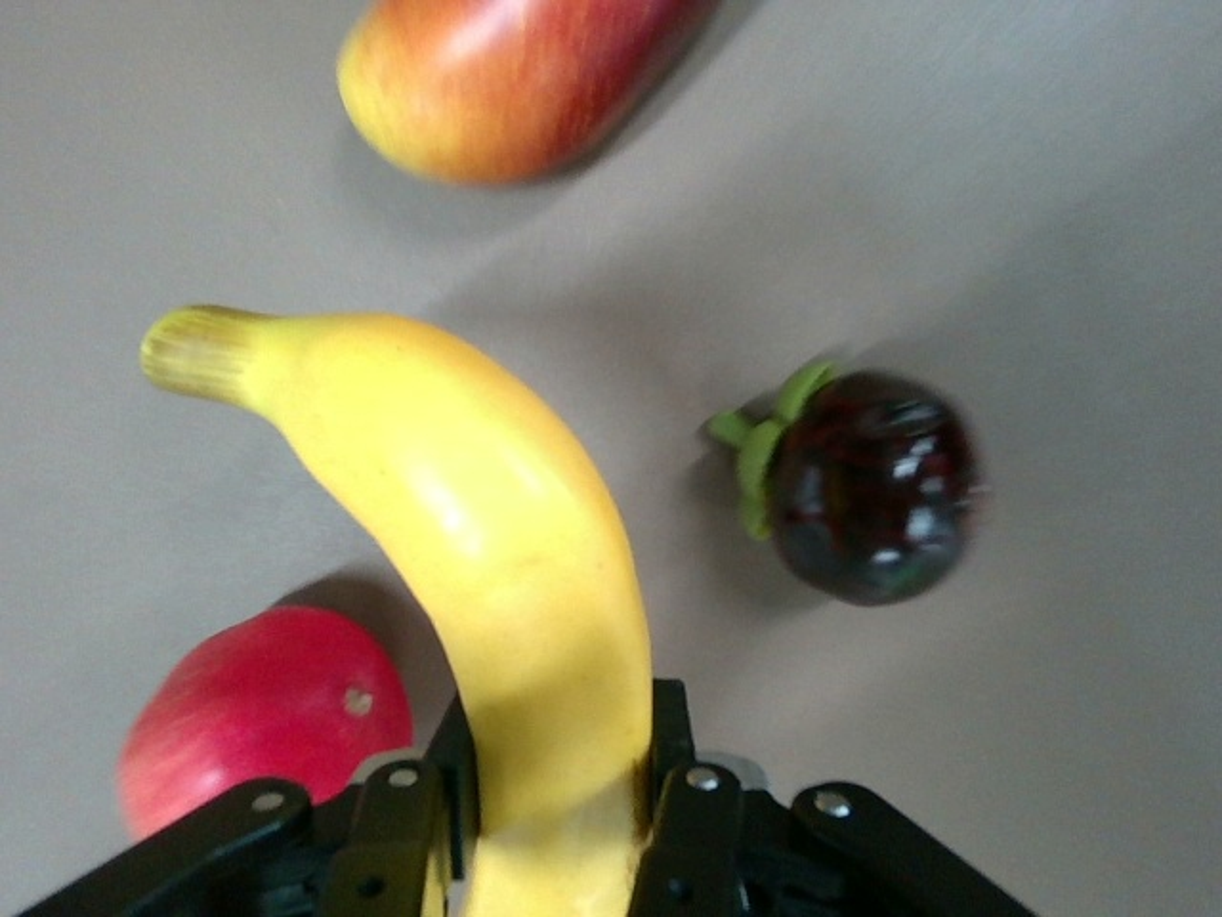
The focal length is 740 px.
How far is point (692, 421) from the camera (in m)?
0.230
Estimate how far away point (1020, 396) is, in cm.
22.1
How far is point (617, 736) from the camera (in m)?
0.128
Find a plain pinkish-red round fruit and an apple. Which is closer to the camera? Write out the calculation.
Plain pinkish-red round fruit: pixel (291, 696), depth ≈ 19.9 cm
Apple: pixel (468, 90), depth ≈ 17.2 cm
Comparison: 17.2 < 19.9
Answer: apple
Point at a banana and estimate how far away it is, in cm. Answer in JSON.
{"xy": [468, 482], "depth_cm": 11.8}
